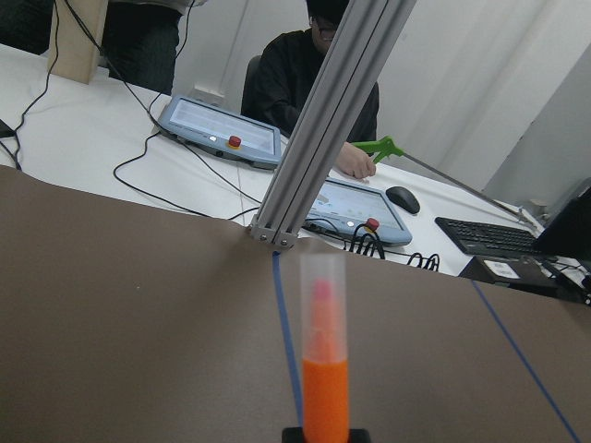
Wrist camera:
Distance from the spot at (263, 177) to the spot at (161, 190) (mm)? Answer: Roughly 273 millimeters in a straight line.
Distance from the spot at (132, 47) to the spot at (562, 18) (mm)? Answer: Roughly 2003 millimeters in a straight line.
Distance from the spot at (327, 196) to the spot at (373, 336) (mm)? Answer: Roughly 495 millimeters in a straight line.
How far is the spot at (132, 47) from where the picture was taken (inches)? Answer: About 48.8 inches from the camera.
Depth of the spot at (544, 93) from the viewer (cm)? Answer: 207.8 centimeters from the camera.
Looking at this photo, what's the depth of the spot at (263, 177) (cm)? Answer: About 101.4 centimeters from the camera.
